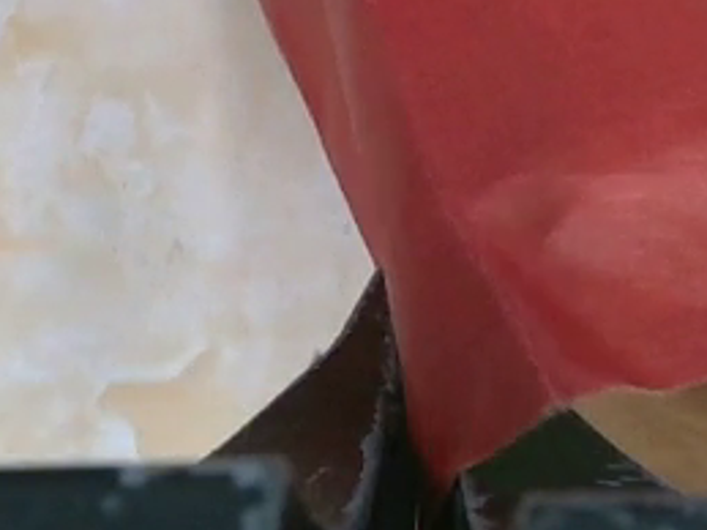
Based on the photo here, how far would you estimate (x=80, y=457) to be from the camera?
275 mm

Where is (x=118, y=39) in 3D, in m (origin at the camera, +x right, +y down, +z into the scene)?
(-0.065, -0.063, 0.295)

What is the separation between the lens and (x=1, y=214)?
282 mm

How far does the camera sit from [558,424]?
0.296ft

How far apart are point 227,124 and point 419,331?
191mm

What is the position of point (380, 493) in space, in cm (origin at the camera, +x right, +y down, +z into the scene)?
(0.2, 1.5, 7.5)

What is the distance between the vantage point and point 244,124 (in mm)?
297

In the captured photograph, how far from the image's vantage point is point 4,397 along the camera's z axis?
27.5 centimetres

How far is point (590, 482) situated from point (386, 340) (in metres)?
0.08

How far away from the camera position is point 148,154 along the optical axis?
29.1 centimetres

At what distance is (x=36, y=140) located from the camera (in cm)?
28.7

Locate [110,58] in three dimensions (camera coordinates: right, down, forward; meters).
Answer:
(-0.067, -0.057, 0.294)

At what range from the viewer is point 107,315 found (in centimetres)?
28.3

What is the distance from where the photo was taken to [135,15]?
0.30m
